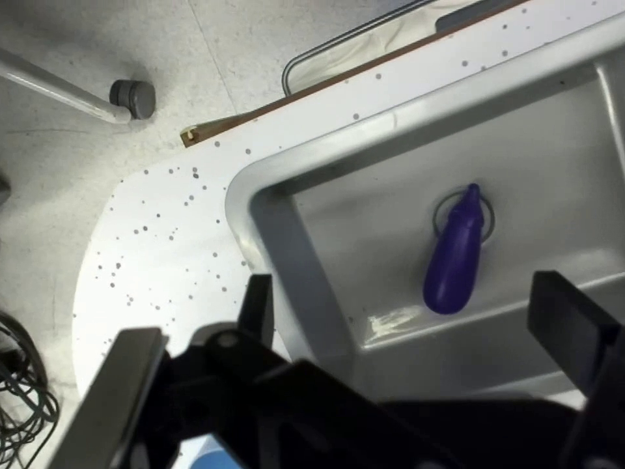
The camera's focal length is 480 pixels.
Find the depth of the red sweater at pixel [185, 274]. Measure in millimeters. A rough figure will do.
red sweater not visible

distance camera the point at [402, 277]
Measure in millimeters. A rough figure will do.
335

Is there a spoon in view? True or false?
false

In this picture, how far from the camera is the counter-top at pixel [163, 254]? Measure in millimeters. A rough figure will do.
290

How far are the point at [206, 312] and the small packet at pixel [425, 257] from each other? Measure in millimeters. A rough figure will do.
no small packet visible

